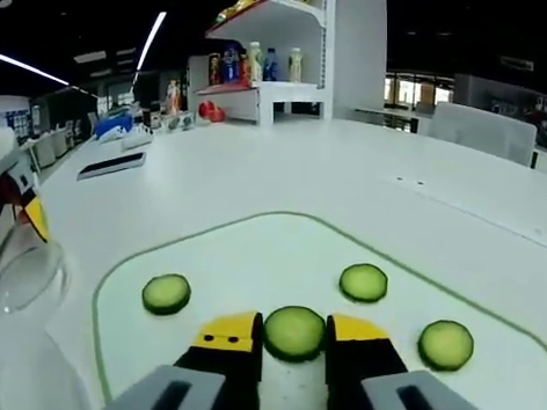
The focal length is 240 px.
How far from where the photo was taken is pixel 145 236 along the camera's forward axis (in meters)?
0.210

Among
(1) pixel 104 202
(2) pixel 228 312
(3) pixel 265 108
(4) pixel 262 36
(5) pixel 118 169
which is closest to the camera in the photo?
(2) pixel 228 312

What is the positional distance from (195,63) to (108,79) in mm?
2338

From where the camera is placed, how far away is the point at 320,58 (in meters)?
0.922

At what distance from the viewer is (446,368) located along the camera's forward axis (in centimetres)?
7.8

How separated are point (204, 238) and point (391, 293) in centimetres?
15.1

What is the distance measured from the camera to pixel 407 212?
236 mm

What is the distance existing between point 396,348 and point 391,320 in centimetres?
2.0

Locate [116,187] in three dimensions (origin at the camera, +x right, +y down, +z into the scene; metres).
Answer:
(-0.256, -0.027, 0.337)

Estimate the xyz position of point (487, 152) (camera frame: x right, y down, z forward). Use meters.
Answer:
(0.795, -0.194, 0.638)

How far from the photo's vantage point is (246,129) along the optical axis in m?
0.793

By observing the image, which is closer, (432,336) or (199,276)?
(432,336)

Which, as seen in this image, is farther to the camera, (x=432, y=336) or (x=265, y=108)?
(x=265, y=108)

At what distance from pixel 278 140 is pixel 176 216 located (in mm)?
399

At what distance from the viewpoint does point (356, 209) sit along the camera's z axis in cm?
24.8

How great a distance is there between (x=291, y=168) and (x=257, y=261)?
229 millimetres

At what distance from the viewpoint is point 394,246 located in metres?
0.182

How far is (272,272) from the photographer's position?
0.161 metres

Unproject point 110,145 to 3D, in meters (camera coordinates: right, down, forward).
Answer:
(-0.597, -0.208, 0.726)

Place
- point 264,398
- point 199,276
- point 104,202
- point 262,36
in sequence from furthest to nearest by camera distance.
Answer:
point 262,36, point 104,202, point 199,276, point 264,398

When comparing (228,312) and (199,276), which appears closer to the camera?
(228,312)

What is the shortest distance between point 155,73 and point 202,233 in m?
6.509

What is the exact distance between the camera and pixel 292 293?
5.64 inches
